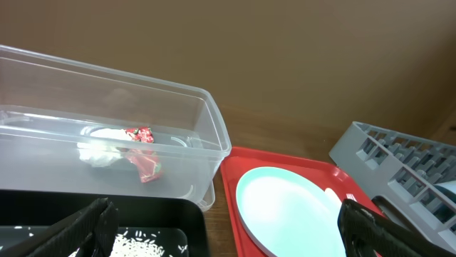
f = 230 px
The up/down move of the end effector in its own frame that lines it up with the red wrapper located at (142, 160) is 6cm down.
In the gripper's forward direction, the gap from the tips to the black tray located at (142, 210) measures 12cm.
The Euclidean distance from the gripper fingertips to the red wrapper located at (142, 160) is 17cm.
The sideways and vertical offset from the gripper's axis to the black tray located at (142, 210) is 9cm left and 12cm down.
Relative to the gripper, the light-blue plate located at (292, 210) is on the right.
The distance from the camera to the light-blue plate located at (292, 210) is 36cm.
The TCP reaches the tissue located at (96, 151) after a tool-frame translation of 13cm left, 5cm down and 12cm forward.
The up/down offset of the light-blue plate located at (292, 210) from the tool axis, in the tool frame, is 20cm down.
